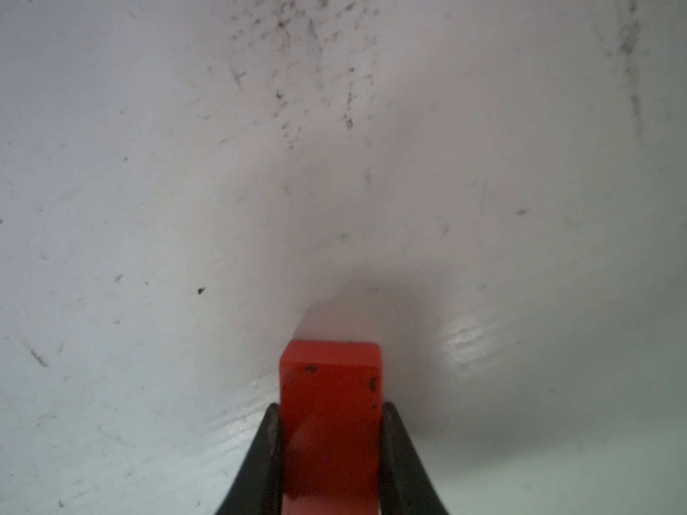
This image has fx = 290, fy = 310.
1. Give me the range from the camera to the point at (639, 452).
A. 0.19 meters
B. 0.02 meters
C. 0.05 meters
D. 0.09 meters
D
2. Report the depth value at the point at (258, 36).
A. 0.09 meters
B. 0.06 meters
A
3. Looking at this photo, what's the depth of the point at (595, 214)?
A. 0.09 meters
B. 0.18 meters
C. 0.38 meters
A
